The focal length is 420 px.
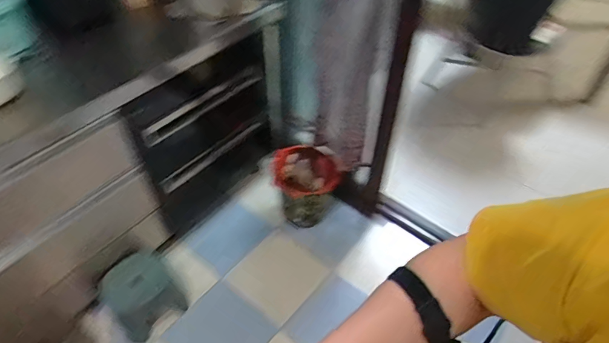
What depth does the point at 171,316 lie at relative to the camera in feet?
5.29

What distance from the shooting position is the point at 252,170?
7.110 feet

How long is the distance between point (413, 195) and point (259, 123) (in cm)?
84.0

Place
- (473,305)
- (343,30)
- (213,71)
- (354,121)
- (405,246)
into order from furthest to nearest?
(405,246), (213,71), (354,121), (343,30), (473,305)

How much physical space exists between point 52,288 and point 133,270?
259mm

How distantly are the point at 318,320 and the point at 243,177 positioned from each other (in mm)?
787

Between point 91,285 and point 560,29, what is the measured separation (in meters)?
2.65

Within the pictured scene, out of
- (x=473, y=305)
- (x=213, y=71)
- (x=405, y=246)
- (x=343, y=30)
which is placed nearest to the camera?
(x=473, y=305)

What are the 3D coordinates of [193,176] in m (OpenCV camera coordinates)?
(-0.543, 0.022, 2.065)

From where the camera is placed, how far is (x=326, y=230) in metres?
1.97

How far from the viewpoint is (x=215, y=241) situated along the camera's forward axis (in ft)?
7.27

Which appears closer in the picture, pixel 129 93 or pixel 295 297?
pixel 129 93

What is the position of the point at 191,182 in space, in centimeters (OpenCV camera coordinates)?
(-55.4, 5.2, 207.4)

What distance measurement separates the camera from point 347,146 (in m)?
1.73

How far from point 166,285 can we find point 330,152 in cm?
86.1

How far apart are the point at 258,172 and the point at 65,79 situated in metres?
0.95

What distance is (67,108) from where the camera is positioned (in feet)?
5.38

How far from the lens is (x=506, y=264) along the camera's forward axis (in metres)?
0.34

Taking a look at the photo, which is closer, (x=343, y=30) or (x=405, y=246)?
(x=343, y=30)

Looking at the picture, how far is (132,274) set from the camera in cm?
155.4

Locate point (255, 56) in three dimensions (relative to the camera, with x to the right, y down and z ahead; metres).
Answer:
(-0.193, -0.458, 1.678)

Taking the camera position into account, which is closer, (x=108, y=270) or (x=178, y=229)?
(x=108, y=270)

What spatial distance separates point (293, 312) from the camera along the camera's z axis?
195.1 centimetres
